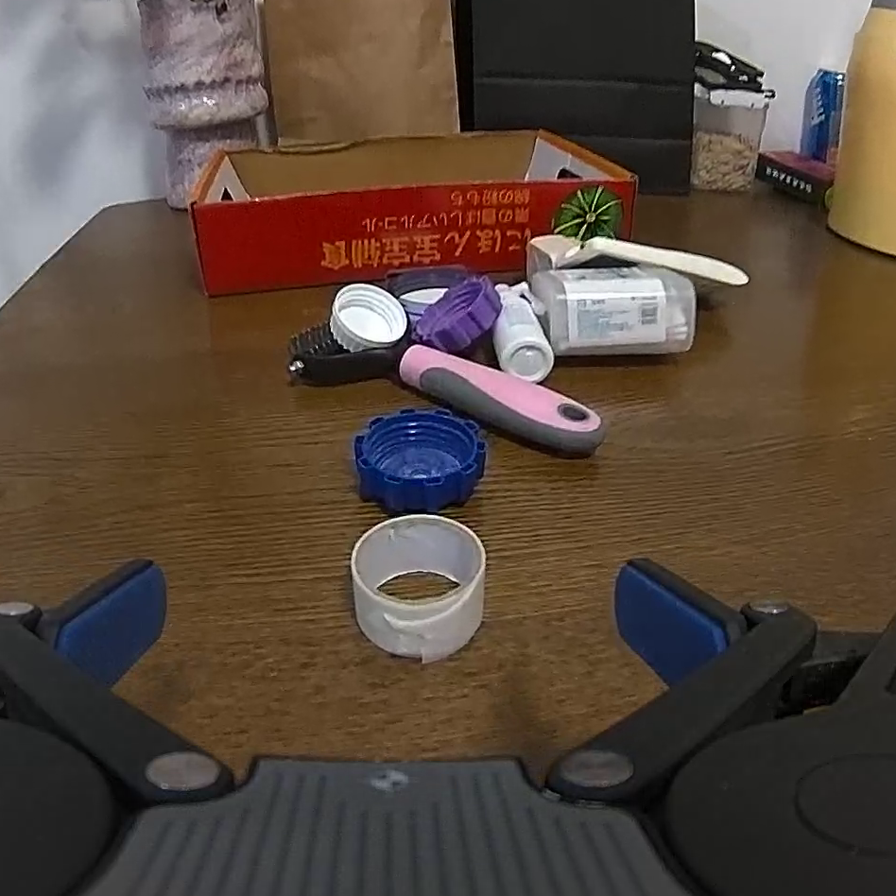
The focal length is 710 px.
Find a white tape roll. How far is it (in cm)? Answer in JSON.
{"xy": [435, 628], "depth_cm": 21.0}
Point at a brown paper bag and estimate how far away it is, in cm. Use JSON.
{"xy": [356, 31], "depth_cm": 68.6}
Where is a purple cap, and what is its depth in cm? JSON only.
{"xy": [461, 318], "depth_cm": 37.2}
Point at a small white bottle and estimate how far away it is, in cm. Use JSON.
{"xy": [525, 352], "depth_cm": 35.6}
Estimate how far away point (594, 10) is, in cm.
64.1
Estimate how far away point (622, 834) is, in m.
0.049
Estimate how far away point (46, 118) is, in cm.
75.4
